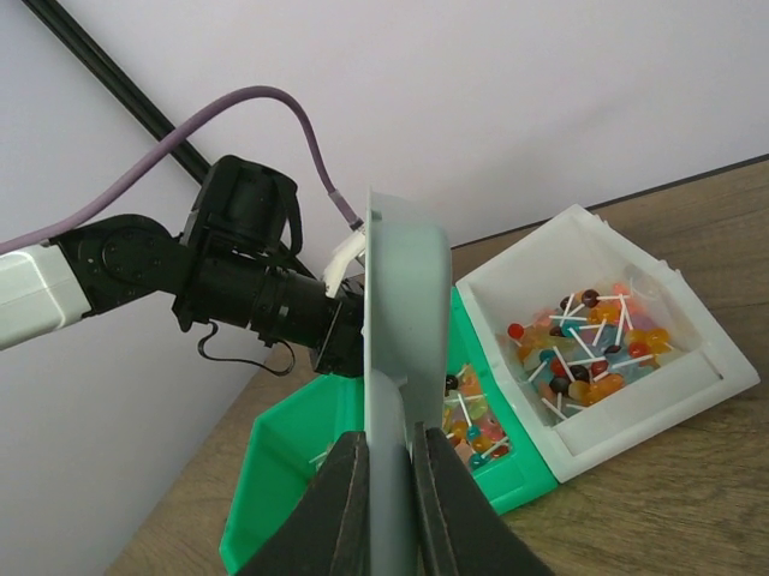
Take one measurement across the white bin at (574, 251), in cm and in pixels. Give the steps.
True size ≈ 12.3 cm
Edge pixels: (505, 395), (684, 282)
Apparent size = √((684 − 505)² + (395 − 282)²) = 212 px
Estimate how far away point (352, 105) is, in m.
0.60
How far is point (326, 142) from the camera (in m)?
0.67
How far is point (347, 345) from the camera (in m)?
0.37
